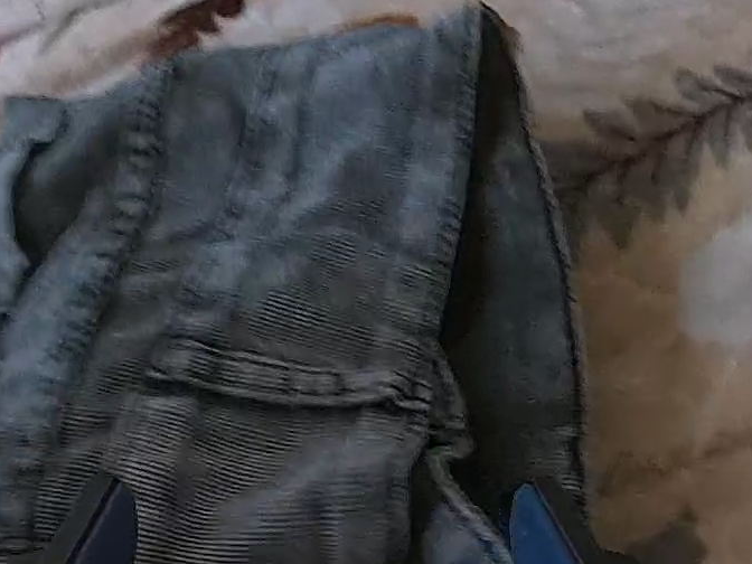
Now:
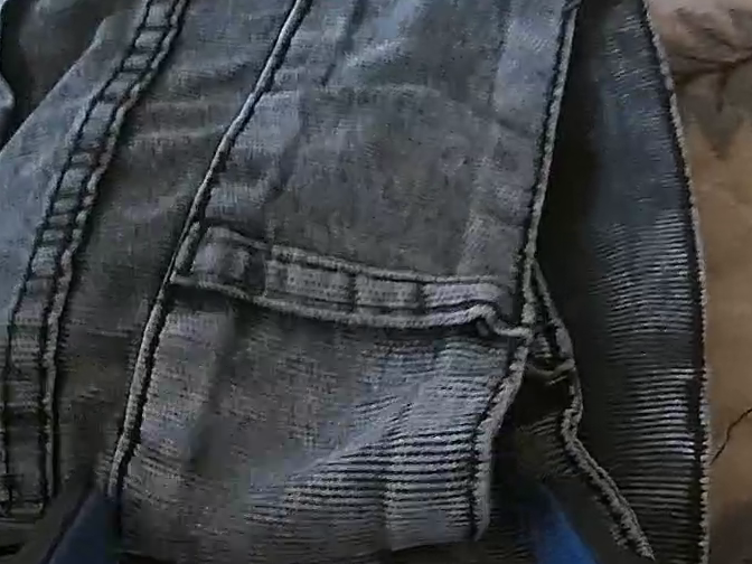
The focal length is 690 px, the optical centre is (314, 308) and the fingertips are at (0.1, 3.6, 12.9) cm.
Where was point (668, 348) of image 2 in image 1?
[554, 414]
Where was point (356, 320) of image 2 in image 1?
[293, 401]
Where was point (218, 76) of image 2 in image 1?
[186, 231]
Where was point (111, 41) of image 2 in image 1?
[100, 209]
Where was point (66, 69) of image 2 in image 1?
[63, 231]
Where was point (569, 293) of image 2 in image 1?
[471, 377]
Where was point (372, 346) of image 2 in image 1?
[305, 419]
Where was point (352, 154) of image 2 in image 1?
[288, 287]
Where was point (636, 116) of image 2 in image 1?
[526, 231]
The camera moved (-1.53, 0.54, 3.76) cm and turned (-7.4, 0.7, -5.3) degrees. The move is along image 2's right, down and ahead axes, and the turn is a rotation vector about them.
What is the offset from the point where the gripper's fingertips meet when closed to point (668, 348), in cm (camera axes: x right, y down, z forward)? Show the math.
Same point in image 1: (554, 414)
Lens distortion: too large to triangulate
Depth ≈ 11.7 cm
Right of the camera ≈ 6.7 cm
Down from the camera ≈ 0.8 cm
Offset = (right, down, depth) − fingertips = (6.7, 0.8, 11.7) − (0.1, 3.6, 12.9) = (6.6, -2.8, -1.2) cm
Between the fingers? no
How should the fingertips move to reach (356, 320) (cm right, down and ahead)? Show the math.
Same point in image 1: (293, 401)
Lens distortion: small
Without the rotation = (293, 401) rotated by (7.4, -0.7, 5.3) degrees = (280, 309)
Shift in x = 280 − 356 = -76 px
Pixels from centre = 280 − 314 = -34 px
Depth = (focal length × move right − pixels from centre × move ahead) ÷ shift = (690 × (-1.53) − (-34) × 3.76) ÷ (-76) = (-1055.7 − (-127.84)) ÷ (-76) = -927.86 ÷ (-76) = 12.2 cm
Right of the camera = (x − centre x) × depth ÷ focal length = (356 − 314) × 12.2 ÷ 690 = 0.7 cm
Down from the camera = (y − centre y) × depth ÷ focal length = (320 − 308) × 12.2 ÷ 690 = 0.2 cm
Offset = (right, down, depth) − fingertips = (0.7, 0.2, 12.2) − (0.1, 3.6, 12.9) = (0.6, -3.4, -0.7) cm
Between the fingers? no
